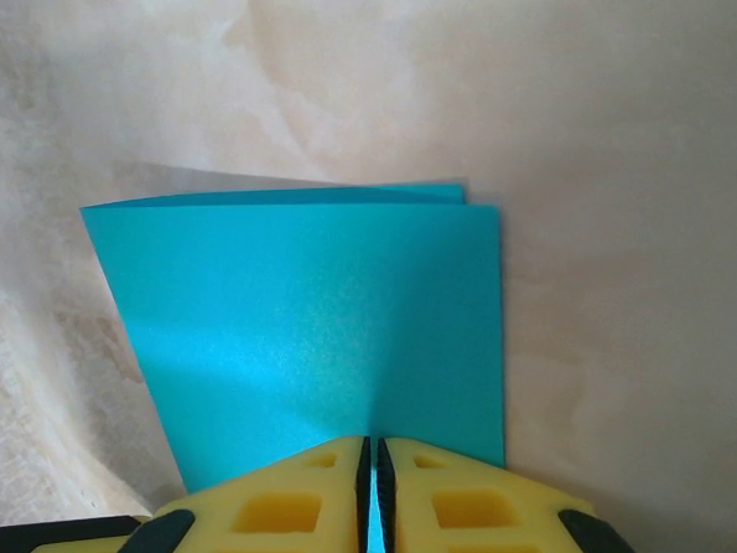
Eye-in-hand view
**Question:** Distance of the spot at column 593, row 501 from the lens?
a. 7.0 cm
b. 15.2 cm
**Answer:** a

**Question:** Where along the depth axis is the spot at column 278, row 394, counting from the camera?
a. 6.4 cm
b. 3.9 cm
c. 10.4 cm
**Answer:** c

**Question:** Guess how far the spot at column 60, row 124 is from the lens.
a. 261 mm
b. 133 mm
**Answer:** b

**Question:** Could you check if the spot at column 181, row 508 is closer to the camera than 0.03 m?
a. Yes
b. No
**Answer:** b

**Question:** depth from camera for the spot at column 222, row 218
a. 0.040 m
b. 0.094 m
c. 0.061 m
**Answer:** b

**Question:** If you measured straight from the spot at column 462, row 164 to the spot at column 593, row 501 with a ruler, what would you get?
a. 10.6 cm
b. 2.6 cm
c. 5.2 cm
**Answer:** c

